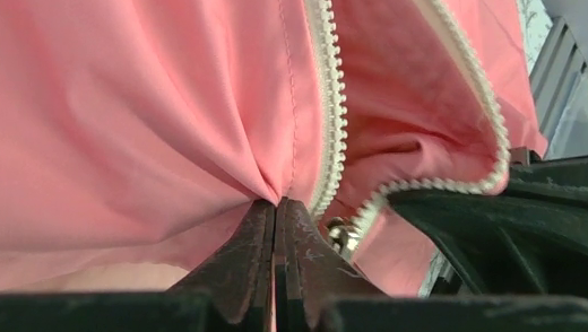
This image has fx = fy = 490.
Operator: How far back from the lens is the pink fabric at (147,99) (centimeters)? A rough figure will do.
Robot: 13 cm
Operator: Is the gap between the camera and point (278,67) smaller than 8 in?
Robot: yes
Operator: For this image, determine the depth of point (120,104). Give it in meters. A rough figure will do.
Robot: 0.14 m
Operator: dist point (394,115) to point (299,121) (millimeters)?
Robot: 36 mm
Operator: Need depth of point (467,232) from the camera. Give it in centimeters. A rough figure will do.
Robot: 16 cm
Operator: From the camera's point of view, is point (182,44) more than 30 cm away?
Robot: no
